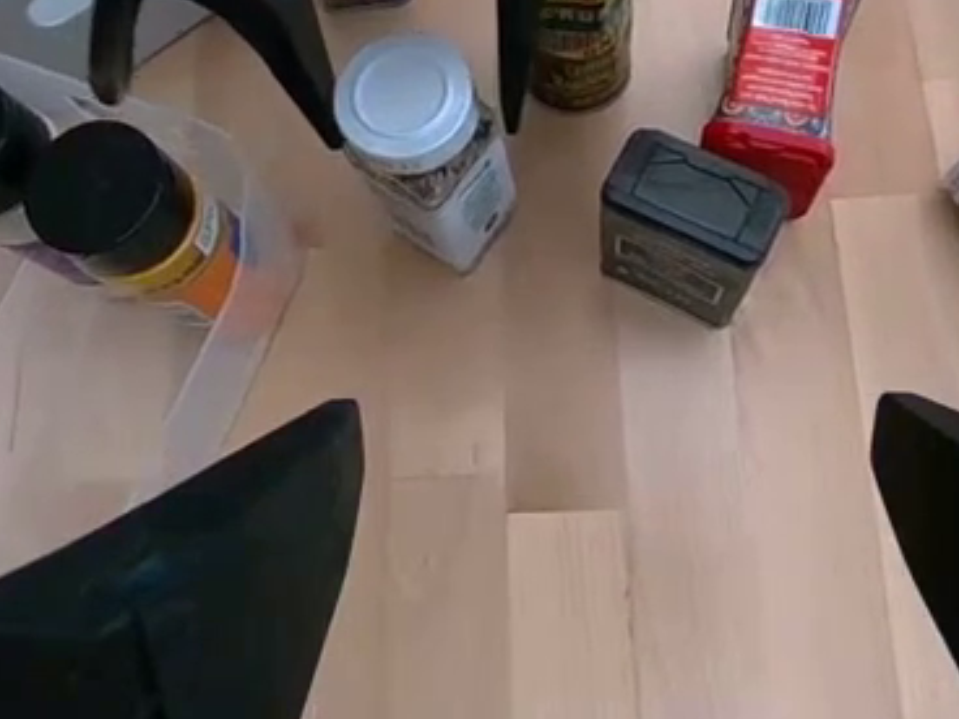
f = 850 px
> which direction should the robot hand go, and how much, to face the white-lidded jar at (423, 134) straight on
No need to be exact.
4 cm to the left, then 1 cm up
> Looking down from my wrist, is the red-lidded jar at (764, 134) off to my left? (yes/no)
no
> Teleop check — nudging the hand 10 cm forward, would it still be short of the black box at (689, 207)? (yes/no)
yes
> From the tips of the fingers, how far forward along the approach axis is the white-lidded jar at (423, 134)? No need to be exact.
17 cm
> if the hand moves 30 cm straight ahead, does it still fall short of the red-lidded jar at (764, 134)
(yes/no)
no
